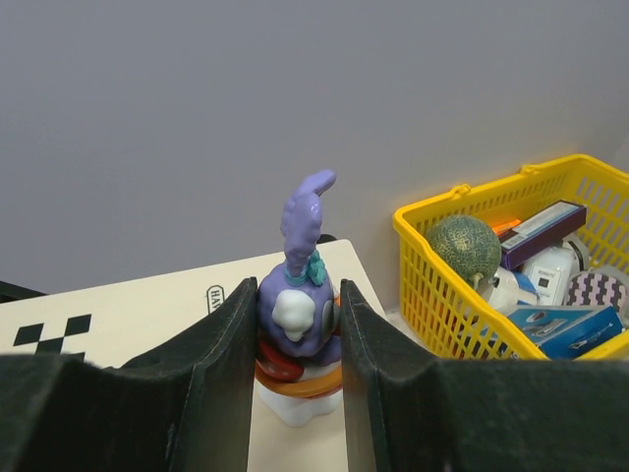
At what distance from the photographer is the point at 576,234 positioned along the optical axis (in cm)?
77.3

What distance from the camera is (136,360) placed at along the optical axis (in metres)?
0.076

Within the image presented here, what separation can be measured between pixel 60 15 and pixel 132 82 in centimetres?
6.8

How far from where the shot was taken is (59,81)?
1.065 feet

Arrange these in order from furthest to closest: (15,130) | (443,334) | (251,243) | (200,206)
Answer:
(443,334) > (251,243) > (200,206) > (15,130)

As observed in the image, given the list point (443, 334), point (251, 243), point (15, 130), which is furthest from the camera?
point (443, 334)

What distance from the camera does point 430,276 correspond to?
1.899ft

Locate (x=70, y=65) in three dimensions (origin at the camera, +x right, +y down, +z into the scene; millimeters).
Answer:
(-209, -148, 322)

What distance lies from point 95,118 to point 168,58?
87 mm

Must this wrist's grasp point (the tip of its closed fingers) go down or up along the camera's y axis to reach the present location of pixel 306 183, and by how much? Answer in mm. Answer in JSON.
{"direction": "up", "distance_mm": 37}

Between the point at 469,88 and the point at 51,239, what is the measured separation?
550 mm

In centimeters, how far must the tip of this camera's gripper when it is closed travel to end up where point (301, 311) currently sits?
2.6

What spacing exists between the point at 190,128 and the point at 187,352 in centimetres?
36.3

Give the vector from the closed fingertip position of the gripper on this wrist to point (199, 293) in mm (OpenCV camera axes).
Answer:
(-63, 12, 77)

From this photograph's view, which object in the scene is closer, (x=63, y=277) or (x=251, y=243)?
(x=63, y=277)

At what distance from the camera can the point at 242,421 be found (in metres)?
0.099

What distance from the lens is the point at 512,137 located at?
634mm

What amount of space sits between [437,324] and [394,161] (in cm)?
26.9

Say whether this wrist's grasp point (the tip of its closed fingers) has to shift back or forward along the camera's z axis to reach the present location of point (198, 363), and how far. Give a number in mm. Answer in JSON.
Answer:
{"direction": "back", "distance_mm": 77}

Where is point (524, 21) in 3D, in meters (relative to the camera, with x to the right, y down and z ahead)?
(0.276, -0.292, 0.507)

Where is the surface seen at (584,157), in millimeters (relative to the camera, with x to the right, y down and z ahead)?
(507, -157, 722)

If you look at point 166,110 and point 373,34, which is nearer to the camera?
point 166,110

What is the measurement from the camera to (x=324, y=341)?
13.5 centimetres

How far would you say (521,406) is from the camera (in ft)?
0.101

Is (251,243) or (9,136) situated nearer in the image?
(9,136)

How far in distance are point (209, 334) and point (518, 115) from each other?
0.662m

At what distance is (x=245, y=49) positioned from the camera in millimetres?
378
